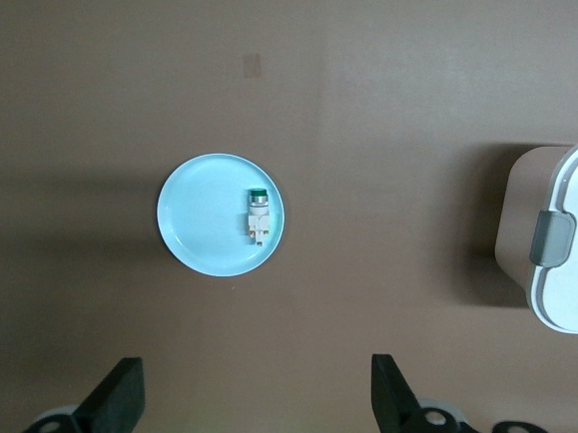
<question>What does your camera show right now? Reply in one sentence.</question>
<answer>A light blue plate holding a small white object with a green end sits on a brownish surface, with a latched container at the right edge and dark gripper parts at the bottom.</answer>
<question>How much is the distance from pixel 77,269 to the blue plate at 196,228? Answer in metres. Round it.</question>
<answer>Roughly 0.20 metres</answer>
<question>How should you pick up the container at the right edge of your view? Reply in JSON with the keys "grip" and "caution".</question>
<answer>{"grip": "hold it firmly by its sides", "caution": "avoid pulling on the grey latch, which could open the lid"}</answer>
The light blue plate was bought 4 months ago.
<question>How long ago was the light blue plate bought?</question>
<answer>4 months ago</answer>
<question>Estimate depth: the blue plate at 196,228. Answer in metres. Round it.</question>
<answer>Roughly 0.58 metres</answer>
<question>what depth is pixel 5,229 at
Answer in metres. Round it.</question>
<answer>Roughly 0.58 metres</answer>
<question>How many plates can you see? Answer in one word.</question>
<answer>One</answer>
